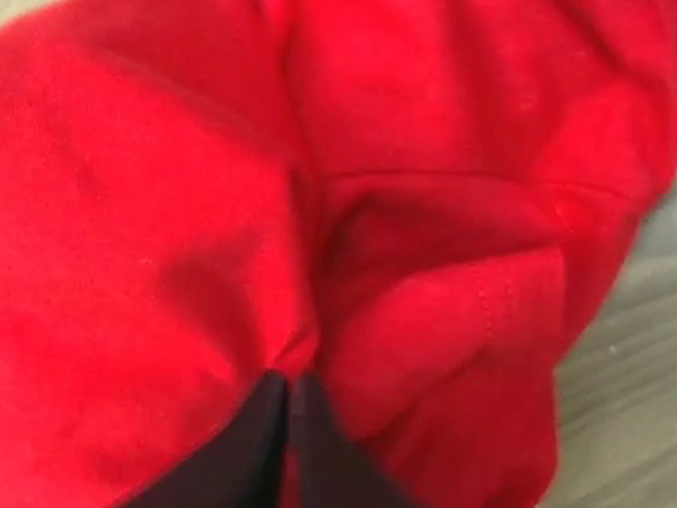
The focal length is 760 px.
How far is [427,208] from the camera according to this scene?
16.6 centimetres

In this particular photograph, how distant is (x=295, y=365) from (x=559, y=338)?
0.211 ft

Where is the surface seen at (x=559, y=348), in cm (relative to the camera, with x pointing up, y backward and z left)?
(-2.2, -17.6, -5.1)

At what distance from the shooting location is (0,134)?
0.13 metres

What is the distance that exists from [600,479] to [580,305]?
0.05 meters

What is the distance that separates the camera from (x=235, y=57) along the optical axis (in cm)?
16.0

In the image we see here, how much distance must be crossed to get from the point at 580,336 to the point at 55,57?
0.443 ft

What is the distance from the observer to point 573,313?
0.576 feet

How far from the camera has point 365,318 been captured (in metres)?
0.16

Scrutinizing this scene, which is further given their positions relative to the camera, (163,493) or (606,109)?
(606,109)

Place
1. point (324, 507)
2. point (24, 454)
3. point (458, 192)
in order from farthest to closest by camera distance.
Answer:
point (458, 192) → point (24, 454) → point (324, 507)

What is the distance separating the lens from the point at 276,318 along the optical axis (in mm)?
140

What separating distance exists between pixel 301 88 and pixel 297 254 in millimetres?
48

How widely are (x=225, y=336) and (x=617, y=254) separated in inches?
3.69

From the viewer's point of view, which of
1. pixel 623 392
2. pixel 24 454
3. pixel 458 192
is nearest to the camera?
pixel 24 454

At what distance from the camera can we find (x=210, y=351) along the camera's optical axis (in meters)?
0.13

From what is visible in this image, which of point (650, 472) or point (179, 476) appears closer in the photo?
point (179, 476)

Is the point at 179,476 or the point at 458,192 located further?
the point at 458,192

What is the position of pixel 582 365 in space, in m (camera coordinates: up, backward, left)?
(-0.028, -0.190, -0.061)

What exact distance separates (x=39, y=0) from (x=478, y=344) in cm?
18.6

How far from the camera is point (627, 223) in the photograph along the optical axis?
0.17 m

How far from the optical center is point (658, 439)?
0.602 feet

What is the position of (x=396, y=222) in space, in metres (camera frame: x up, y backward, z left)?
(0.007, -0.168, -0.013)
